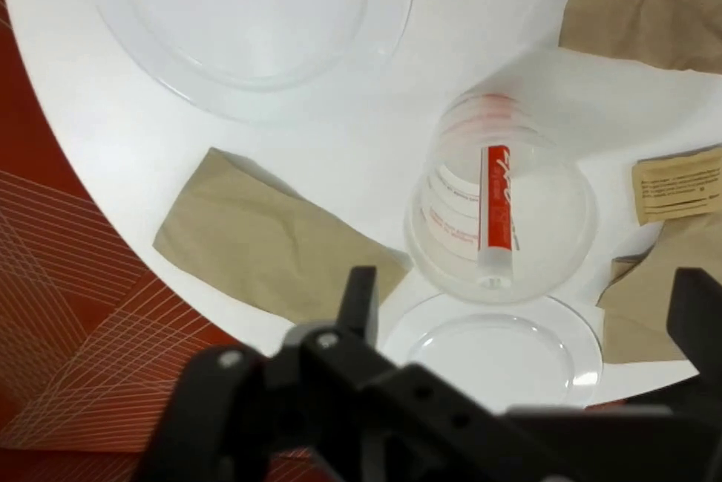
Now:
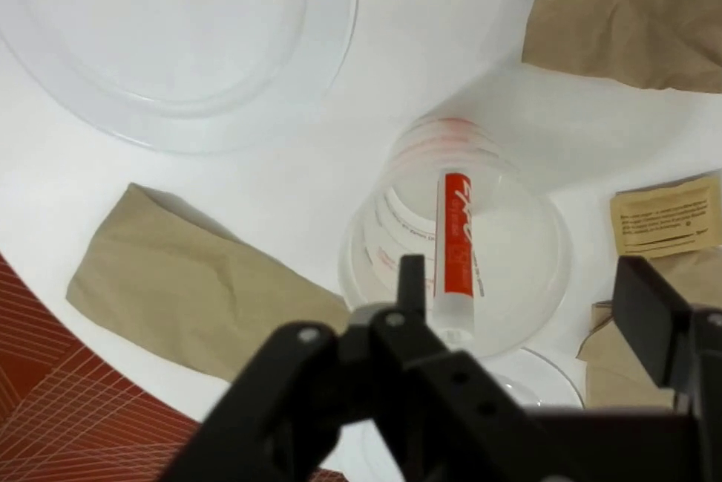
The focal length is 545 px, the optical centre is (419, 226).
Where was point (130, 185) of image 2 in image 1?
[211, 149]
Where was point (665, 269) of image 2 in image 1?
[679, 231]
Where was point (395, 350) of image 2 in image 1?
on the gripper
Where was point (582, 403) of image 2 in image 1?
[599, 347]
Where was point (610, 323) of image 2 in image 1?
[629, 277]
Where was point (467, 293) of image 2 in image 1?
[506, 247]
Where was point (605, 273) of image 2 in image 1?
[626, 232]
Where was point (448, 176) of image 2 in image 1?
[491, 147]
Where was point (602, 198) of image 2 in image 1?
[624, 165]
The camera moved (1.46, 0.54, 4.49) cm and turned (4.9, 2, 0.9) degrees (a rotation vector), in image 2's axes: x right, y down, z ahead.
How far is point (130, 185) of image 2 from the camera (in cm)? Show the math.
Same point in image 1: (211, 149)
Lens distortion: small
Corrected for the turn = (211, 149) rotated by (-4.9, -2, -0.9) degrees = (190, 199)
Parallax in x = 190 - 130 = 60 px
Pixels from centre = 190 - 419 = -229 px
Depth = (focal length · move right - pixels from centre · move ahead) / parallax = (545 · 1.46 - (-229) · 4.49) / 60 = (795.7 - (-1028.21)) / 60 = 1823.91 / 60 = 30.4 cm
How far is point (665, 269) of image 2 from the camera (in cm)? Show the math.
Same point in image 1: (679, 231)
Lens distortion: small
Corrected for the turn = (679, 231) rotated by (-4.9, -2, -0.9) degrees = (657, 273)
Parallax in x = 657 - 665 = -8 px, too small to triangulate
Depth by eye ≈ 33.9 cm
